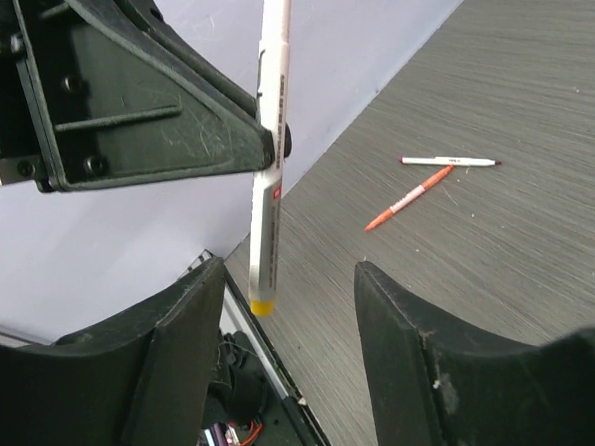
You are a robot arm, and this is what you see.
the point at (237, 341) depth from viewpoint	55 cm
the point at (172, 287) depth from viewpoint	11 cm
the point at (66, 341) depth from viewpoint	7 cm
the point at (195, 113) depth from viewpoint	13 cm
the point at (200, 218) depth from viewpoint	69 cm
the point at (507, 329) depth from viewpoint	37 cm
